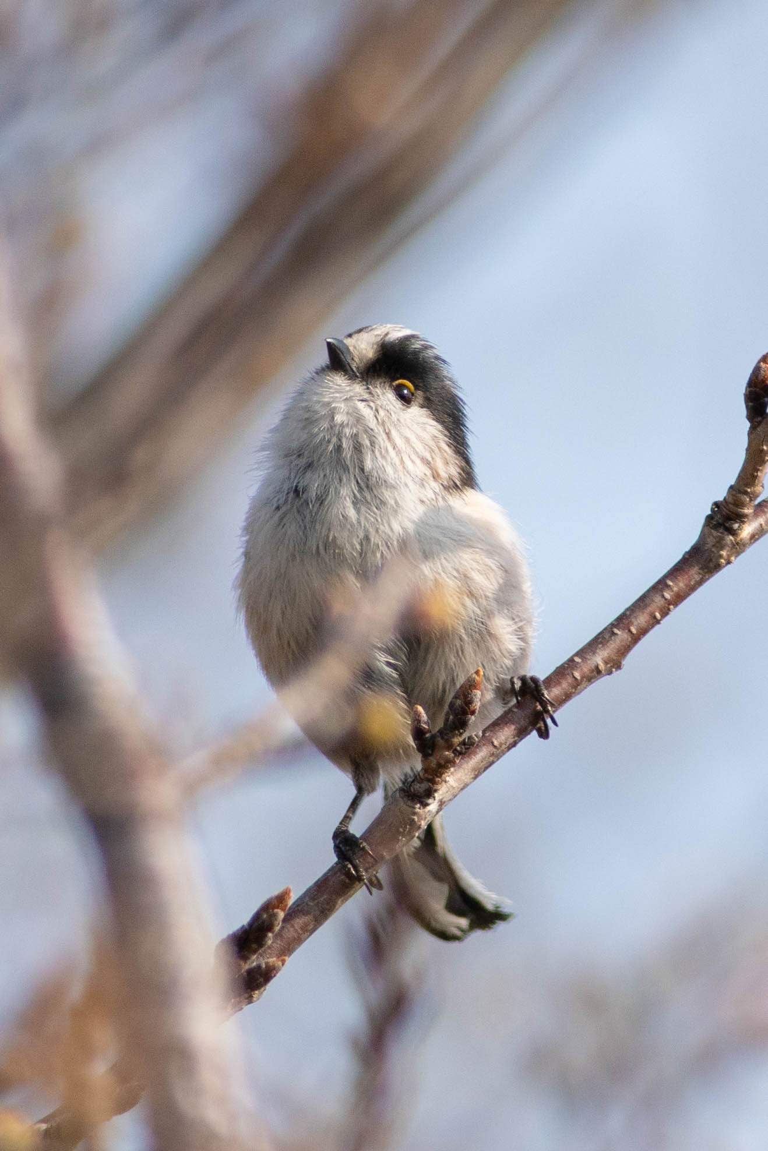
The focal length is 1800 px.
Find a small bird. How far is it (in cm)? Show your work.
Location: (366, 550)
Edges: (357, 329), (426, 928)
Span in the image = √((426 − 357)² + (928 − 329)²) = 603 px
Actual span ≈ 8.7 cm
Distance from the camera = focal length × actual span ÷ span in the image = 1800 × 8.7 ÷ 603 = 26.0 cm
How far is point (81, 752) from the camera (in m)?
0.130
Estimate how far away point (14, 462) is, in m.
0.130
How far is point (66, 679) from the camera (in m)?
0.130
